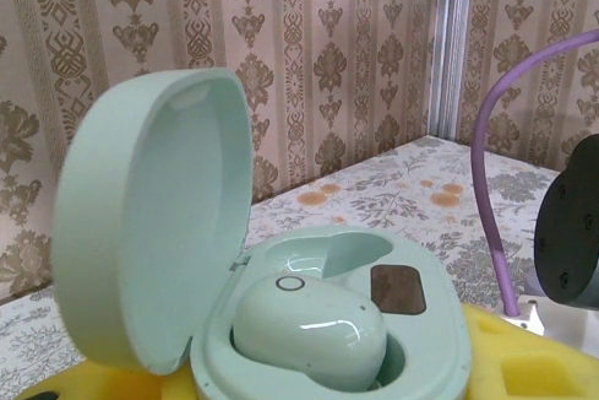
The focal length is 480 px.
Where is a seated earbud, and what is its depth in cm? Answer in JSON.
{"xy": [311, 325], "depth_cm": 6.1}
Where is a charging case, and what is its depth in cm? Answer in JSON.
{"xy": [153, 266], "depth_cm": 6.7}
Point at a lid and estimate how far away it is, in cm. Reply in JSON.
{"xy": [156, 190], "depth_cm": 6.9}
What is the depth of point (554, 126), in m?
0.79
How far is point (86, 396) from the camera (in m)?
0.06
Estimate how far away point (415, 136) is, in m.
0.91
